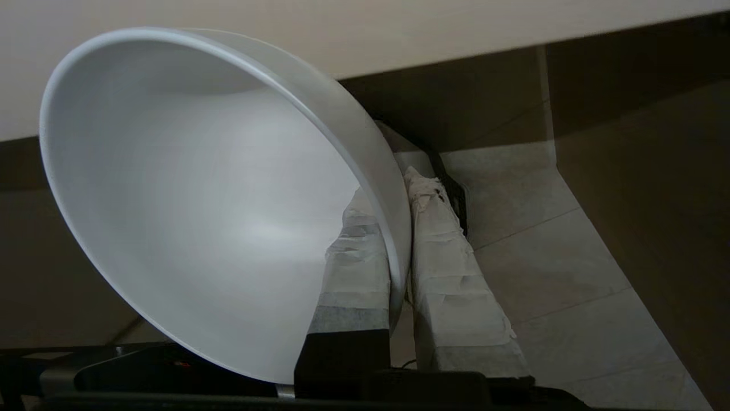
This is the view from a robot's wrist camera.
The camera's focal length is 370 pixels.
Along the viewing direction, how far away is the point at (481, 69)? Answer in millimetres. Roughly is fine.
969 millimetres
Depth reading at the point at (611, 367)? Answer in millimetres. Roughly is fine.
1214 millimetres
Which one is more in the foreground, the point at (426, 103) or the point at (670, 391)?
the point at (426, 103)
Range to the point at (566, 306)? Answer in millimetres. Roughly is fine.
1177 millimetres
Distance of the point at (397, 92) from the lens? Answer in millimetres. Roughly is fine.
1038 millimetres
